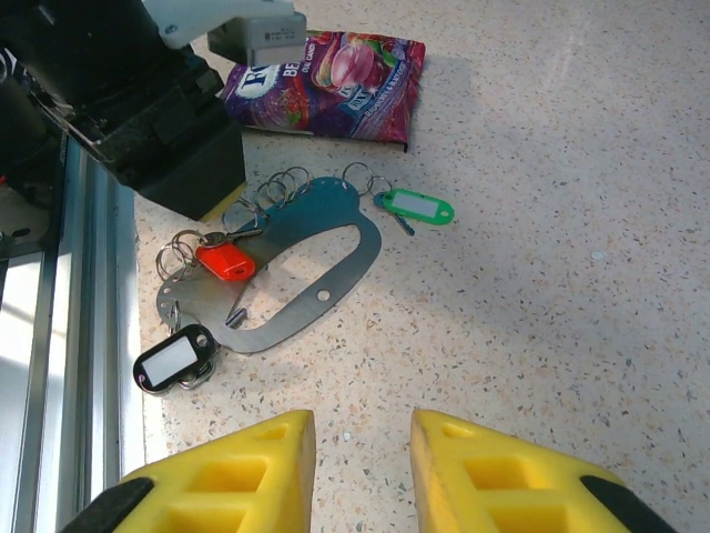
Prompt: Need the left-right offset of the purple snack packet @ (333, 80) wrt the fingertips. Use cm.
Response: left: 2.1 centimeters

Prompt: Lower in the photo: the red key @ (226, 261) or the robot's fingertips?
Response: the robot's fingertips

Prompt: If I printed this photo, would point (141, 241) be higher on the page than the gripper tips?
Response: yep

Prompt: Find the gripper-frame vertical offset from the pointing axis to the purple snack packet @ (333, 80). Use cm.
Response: up: 5.6 centimeters

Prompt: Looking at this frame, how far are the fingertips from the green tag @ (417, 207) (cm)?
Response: 22.2 centimeters

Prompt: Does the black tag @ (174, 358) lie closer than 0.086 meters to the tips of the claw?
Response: nope

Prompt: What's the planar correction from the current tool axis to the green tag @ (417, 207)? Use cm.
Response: right: 3.9 centimeters and down: 2.0 centimeters

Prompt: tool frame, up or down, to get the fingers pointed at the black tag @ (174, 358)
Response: down

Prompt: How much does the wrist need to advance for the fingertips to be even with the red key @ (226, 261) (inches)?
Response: 6.3 inches

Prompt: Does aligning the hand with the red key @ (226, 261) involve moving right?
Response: nope

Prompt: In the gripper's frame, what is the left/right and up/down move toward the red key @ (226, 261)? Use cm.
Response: left: 7.8 centimeters and down: 3.5 centimeters

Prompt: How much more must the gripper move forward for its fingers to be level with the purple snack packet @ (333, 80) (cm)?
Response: 30.0 centimeters

